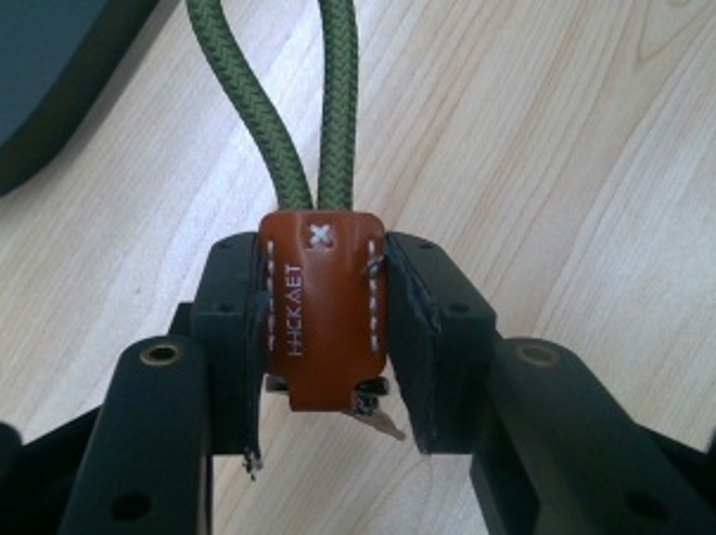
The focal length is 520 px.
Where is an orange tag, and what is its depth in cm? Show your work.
Location: (318, 245)
Endpoints: (322, 211), (322, 410)
Apparent size = 410 − 211 = 199 px
Real size ≈ 3.8 cm
Distance from the camera = focal length × real size ÷ apparent size = 520 × 3.8 ÷ 199 = 9.9 cm
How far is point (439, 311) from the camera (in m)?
0.078
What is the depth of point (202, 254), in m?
0.204
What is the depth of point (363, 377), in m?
0.099
